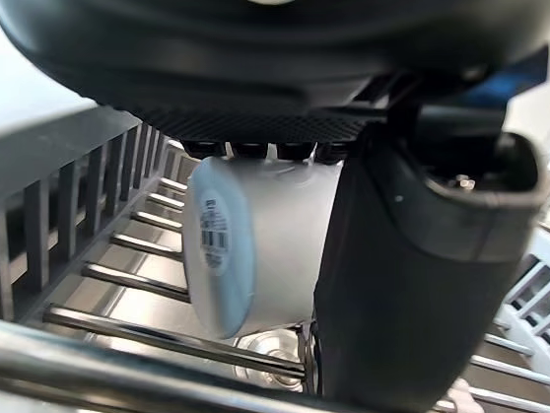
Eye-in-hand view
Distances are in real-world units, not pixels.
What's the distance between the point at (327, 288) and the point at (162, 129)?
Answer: 54 mm.
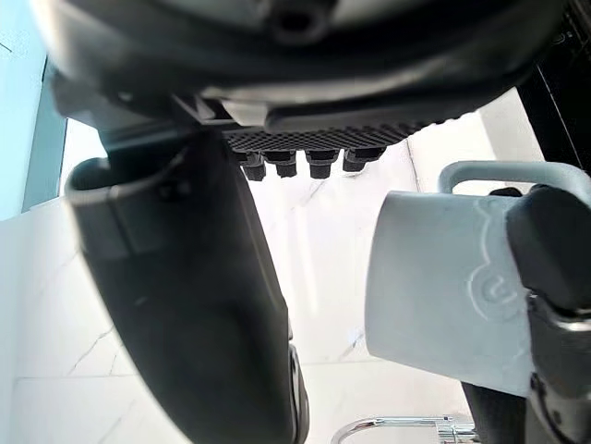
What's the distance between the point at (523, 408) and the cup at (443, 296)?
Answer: 48 mm.
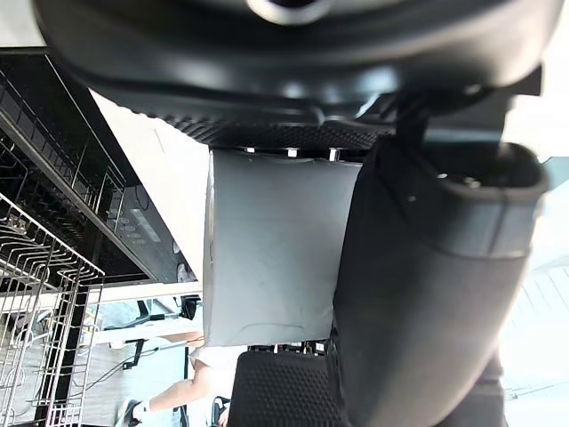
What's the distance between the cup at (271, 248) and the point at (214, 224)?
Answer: 18 mm.
